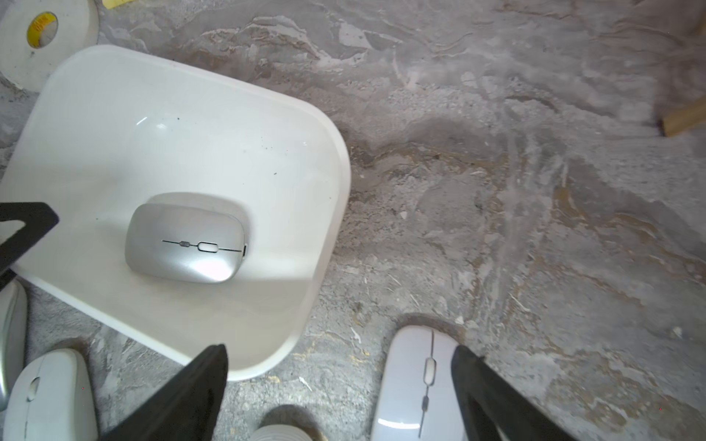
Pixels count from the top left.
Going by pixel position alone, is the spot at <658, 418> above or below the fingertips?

below

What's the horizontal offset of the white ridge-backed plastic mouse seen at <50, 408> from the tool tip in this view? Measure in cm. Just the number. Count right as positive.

-22.7

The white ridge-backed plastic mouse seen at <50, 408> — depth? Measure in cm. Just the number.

19.4

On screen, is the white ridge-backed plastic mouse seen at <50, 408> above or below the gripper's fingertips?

below

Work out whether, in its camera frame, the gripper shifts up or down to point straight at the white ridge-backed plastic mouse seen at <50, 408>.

down

